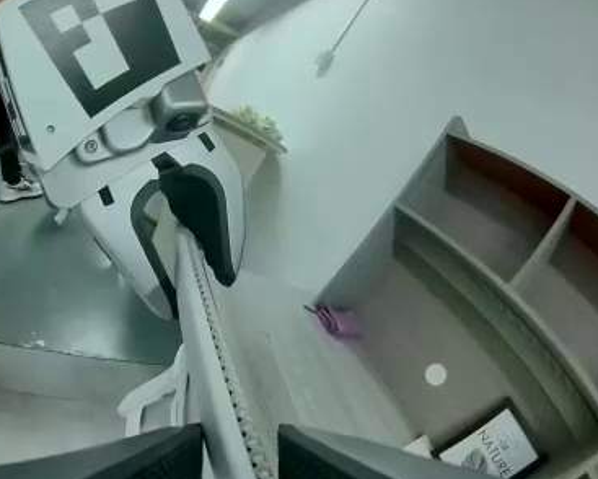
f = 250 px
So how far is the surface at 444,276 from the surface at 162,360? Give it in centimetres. 86.7 centimeters
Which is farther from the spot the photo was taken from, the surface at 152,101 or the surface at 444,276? The surface at 444,276
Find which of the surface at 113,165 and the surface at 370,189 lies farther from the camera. The surface at 370,189
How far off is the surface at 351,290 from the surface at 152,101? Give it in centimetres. 65.7 centimeters
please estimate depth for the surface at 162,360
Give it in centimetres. 66.5 centimeters
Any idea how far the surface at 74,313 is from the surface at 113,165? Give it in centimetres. 84.5 centimeters
